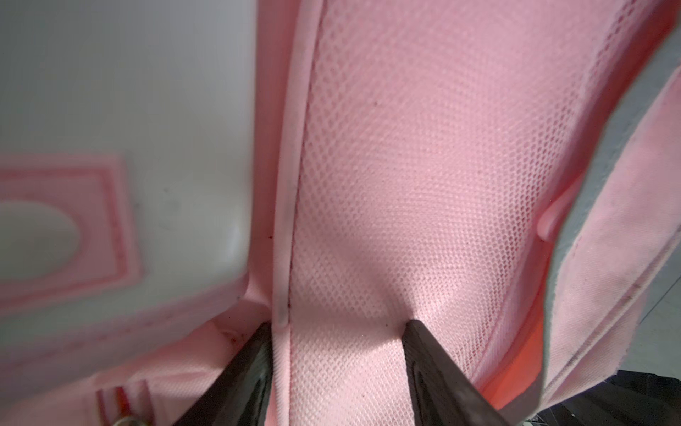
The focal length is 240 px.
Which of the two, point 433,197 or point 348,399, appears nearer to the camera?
point 433,197

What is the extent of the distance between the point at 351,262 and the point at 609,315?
0.137 meters

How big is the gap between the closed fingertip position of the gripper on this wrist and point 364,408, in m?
0.035

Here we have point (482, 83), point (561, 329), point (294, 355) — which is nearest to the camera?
point (482, 83)

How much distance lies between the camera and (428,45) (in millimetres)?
56

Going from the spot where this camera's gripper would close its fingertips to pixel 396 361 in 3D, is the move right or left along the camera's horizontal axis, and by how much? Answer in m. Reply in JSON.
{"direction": "right", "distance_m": 0.024}

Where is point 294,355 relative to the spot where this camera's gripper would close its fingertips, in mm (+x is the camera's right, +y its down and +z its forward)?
(-15, -1, -11)

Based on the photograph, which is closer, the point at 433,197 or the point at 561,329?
the point at 433,197

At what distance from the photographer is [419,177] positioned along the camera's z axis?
0.072 meters

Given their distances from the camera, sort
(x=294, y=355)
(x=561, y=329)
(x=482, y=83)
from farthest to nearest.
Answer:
(x=561, y=329) → (x=294, y=355) → (x=482, y=83)

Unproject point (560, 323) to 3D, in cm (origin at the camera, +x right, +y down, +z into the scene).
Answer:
(10.3, 5.3, 11.1)

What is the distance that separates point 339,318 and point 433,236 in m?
0.043

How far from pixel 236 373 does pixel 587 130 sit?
125 mm

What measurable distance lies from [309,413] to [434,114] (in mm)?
109

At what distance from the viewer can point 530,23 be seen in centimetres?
5.9

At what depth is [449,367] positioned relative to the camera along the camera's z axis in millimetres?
67

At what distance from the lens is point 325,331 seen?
8.4cm

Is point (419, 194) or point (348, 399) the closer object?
point (419, 194)

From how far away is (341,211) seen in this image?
0.075m

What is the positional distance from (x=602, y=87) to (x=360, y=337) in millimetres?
105

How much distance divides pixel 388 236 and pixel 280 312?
4.3cm

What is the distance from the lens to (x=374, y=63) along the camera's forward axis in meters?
0.056

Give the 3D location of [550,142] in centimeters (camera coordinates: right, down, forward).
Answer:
(6.4, -1.7, 7.3)

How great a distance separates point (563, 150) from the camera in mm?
75

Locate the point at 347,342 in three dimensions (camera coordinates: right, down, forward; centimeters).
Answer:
(0.3, 4.8, 8.7)

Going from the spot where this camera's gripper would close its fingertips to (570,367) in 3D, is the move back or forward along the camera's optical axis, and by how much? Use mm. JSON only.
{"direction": "forward", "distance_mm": 31}

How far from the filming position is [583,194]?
76 mm
